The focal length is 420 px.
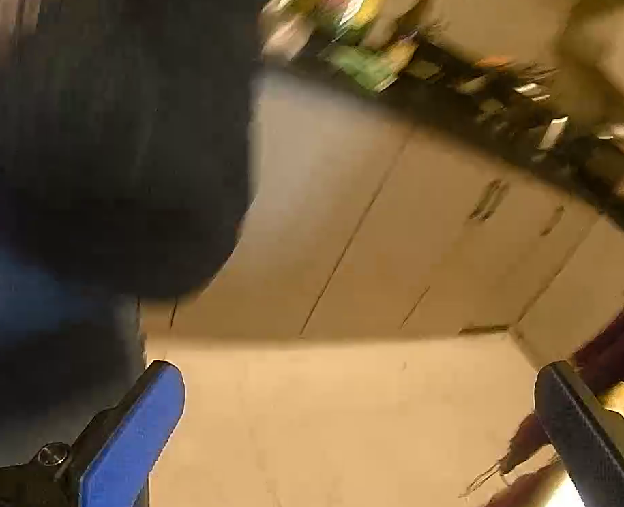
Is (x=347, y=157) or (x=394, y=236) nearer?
(x=347, y=157)

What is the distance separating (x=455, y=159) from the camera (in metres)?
1.041

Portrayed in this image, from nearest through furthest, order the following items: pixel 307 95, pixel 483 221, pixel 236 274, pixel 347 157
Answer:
pixel 307 95 → pixel 347 157 → pixel 236 274 → pixel 483 221

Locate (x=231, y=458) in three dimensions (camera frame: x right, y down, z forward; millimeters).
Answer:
(-200, 484, 896)

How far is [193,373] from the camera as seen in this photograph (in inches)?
40.85

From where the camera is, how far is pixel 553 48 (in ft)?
3.571

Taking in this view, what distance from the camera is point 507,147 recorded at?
1115 mm

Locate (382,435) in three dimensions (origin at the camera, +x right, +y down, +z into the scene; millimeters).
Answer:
(194, 530, 1120)

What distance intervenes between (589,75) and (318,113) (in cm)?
112.3

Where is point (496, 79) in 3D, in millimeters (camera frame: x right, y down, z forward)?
(539, -521, 1077)

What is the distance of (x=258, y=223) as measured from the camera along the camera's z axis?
970 mm

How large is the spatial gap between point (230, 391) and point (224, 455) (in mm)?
192

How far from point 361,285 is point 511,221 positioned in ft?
1.847

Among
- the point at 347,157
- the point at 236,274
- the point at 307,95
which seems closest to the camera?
the point at 307,95

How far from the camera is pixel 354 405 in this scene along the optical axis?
1.176 meters

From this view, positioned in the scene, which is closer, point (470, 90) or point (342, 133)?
point (342, 133)

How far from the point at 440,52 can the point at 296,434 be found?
1.074 meters

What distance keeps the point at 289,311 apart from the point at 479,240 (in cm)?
64.9

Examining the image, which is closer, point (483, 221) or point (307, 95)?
point (307, 95)

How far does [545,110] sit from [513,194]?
0.346 m

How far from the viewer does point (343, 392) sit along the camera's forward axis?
1.197 meters

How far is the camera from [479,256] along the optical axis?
4.373ft

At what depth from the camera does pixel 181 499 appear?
76.2 cm
